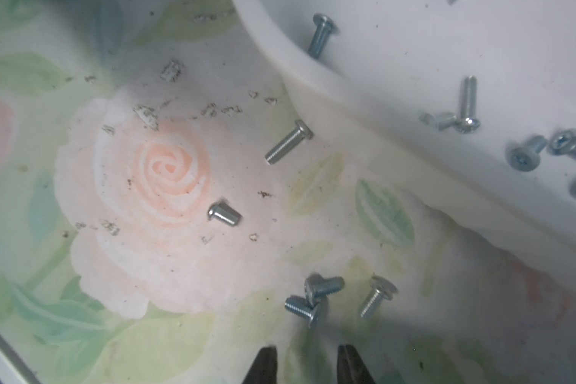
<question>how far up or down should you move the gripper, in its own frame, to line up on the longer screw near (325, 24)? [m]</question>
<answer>up by 0.107 m</answer>
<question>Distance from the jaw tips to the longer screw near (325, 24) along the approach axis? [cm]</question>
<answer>8.7 cm</answer>
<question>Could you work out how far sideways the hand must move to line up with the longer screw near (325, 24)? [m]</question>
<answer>right by 0.012 m</answer>
